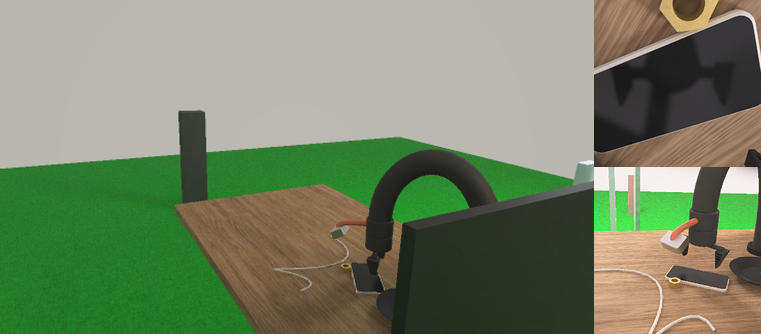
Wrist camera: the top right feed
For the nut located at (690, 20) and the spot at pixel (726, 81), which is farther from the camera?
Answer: the spot at pixel (726, 81)
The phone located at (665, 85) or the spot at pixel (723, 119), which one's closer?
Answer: the phone located at (665, 85)
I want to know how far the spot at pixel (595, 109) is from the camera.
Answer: 0.127 meters
